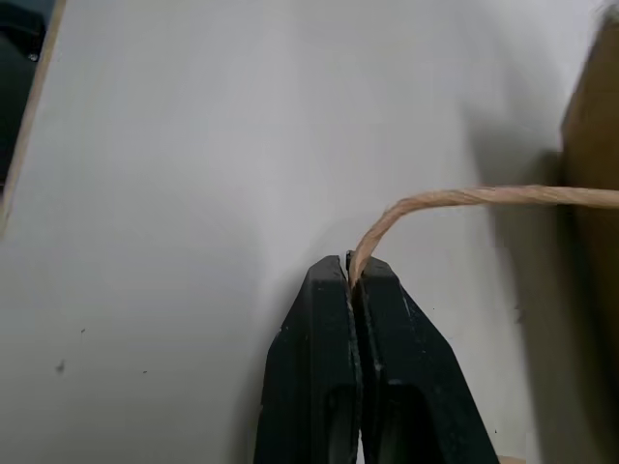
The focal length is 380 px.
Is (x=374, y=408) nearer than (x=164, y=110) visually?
Yes

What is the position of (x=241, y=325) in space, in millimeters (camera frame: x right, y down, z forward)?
(-15, 23, 94)

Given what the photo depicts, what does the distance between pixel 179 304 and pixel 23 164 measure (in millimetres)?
46

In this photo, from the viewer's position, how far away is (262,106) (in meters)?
0.115

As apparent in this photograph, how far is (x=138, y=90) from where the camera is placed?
0.099 metres

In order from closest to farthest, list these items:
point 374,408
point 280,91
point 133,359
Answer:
1. point 374,408
2. point 133,359
3. point 280,91

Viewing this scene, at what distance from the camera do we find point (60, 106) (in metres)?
0.089

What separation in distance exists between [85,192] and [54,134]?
0.050ft

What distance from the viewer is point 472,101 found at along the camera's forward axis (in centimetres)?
15.8

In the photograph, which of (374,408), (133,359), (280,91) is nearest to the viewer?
(374,408)

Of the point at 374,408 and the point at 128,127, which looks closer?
the point at 374,408

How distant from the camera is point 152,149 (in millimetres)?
97

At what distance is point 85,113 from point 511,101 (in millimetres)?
170

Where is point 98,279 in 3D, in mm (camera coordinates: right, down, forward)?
(-46, 11, 84)

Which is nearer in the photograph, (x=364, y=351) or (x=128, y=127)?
(x=364, y=351)

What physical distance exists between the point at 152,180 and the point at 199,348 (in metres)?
0.043

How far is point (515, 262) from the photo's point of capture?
0.450ft

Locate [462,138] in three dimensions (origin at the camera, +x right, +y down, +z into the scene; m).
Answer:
(0.062, -0.037, 0.149)

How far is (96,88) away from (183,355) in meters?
0.069

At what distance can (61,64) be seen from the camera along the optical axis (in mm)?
92

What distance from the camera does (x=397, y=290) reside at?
0.250 feet

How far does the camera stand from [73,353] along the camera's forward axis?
79 millimetres
